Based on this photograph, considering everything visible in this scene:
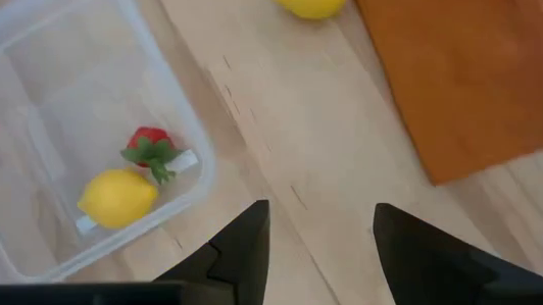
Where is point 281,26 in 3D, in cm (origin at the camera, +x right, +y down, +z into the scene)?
(0.8, -10.3, 27.1)

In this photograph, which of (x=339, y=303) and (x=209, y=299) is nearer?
(x=209, y=299)

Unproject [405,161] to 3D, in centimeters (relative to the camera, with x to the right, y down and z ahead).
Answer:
(10.4, 0.7, 25.3)

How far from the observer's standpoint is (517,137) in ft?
0.789

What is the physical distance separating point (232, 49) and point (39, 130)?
0.177 metres

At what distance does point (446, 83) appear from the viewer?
24.9 cm

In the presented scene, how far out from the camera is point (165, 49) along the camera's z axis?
0.281 meters

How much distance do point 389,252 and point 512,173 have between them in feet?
0.698

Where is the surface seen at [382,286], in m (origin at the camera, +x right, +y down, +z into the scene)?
(0.085, 0.103, 0.248)

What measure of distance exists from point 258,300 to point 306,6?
0.215m

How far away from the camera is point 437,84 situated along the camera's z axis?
250 millimetres

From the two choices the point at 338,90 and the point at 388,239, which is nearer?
the point at 388,239

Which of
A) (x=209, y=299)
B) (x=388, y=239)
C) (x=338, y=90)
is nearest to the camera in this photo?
(x=209, y=299)

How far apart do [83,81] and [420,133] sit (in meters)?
0.278

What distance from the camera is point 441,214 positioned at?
247 mm

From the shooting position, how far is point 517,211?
241 mm

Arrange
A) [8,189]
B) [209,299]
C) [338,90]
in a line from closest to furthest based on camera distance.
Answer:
1. [209,299]
2. [338,90]
3. [8,189]

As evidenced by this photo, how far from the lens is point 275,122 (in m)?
0.266

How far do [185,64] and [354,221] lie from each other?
18.7 cm

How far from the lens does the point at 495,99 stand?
9.59 inches

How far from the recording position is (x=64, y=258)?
0.277m

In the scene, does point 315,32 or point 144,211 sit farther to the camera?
point 315,32

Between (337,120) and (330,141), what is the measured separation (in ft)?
0.056
